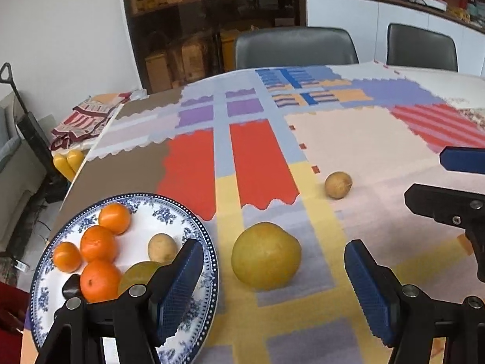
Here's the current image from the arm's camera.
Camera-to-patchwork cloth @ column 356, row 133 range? around 0.327 meters
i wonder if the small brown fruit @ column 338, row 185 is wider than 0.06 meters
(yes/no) no
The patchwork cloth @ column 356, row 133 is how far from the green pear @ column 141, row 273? around 0.308 meters
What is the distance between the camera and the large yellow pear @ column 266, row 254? around 0.150 meters
